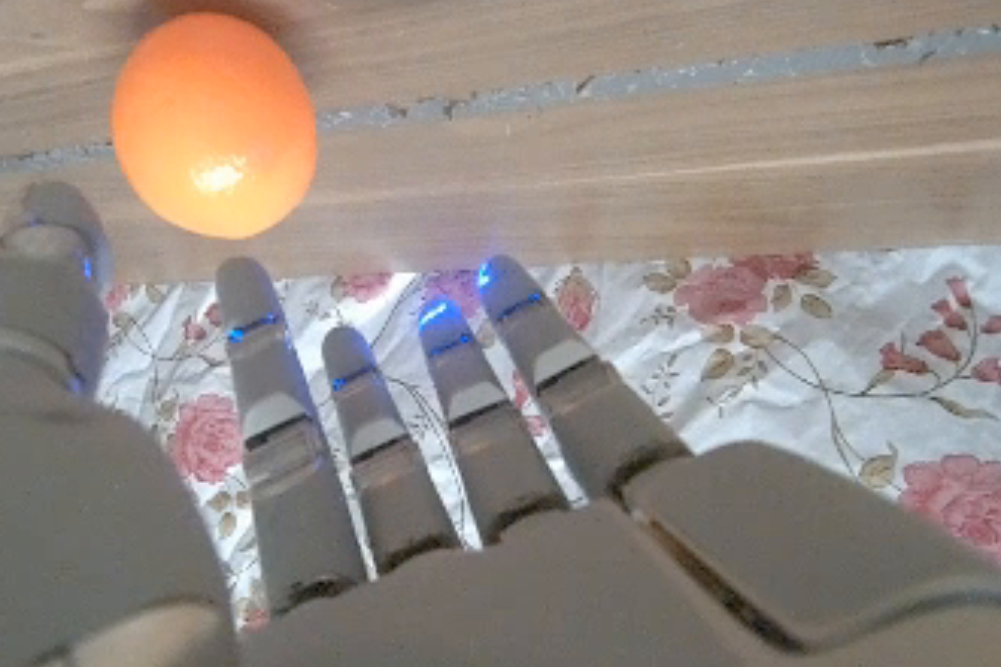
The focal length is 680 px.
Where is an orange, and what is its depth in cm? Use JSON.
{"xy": [213, 122], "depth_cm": 22.8}
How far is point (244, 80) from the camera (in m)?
0.229
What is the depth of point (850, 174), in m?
0.358
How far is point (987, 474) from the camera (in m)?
0.418
